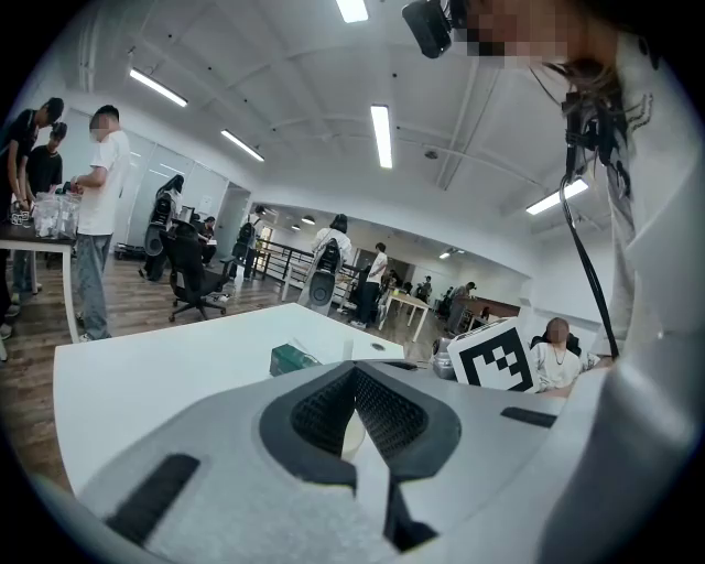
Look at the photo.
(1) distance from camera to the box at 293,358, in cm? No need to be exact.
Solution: 32 centimeters
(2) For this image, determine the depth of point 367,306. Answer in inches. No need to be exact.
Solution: 128 inches
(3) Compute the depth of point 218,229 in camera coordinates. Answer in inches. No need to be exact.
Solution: 176 inches
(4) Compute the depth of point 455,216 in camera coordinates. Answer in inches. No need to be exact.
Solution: 127 inches
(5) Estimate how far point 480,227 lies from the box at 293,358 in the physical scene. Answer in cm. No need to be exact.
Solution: 430 centimeters
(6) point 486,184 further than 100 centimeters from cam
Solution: yes
